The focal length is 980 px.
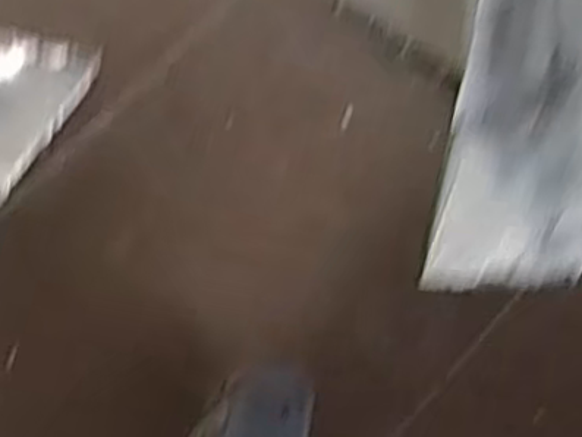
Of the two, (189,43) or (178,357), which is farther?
(189,43)

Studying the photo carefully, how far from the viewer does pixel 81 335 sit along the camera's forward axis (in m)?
0.67

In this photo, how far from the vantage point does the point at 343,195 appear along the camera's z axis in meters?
0.65

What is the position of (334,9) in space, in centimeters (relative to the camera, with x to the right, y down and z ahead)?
(3.3, -15.6, 73.2)

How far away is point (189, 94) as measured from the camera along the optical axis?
2.354 ft

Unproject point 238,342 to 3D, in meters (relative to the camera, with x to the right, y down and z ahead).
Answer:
(-0.033, 0.080, 0.638)

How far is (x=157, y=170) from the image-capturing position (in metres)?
0.70

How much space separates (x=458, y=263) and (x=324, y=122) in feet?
1.25

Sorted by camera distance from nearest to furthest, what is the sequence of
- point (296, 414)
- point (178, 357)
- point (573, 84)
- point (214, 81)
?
point (573, 84), point (296, 414), point (178, 357), point (214, 81)

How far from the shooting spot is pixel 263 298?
643mm

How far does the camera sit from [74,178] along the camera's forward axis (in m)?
0.70

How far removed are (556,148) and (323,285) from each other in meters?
0.34

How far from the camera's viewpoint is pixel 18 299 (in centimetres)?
67.8

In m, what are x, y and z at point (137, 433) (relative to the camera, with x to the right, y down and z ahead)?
(-0.097, 0.136, 0.636)

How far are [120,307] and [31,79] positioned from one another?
0.35 meters

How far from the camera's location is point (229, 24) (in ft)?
2.42

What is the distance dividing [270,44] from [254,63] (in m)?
0.02

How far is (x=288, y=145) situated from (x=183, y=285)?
0.12m

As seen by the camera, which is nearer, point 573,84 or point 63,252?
point 573,84

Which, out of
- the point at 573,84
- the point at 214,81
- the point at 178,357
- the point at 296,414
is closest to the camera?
the point at 573,84

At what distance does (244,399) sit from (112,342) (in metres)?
0.19

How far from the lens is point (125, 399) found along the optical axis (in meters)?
0.65

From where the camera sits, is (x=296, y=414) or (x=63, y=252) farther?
(x=63, y=252)
